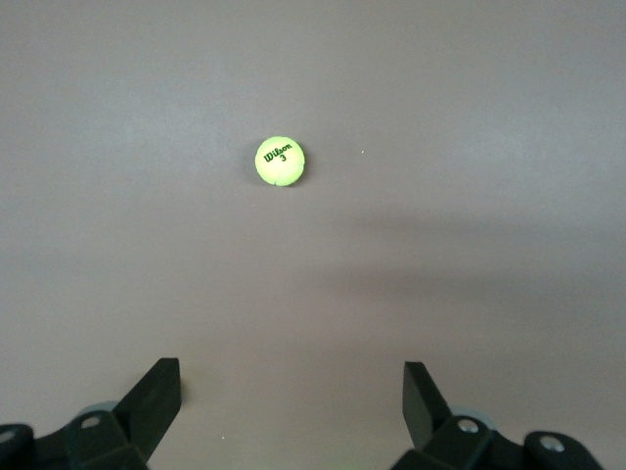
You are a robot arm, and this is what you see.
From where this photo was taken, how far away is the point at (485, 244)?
approximately 59.8cm
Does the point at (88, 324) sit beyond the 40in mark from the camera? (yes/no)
no
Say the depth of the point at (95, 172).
approximately 57.0cm
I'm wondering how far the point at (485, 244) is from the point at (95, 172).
approximately 61.3cm
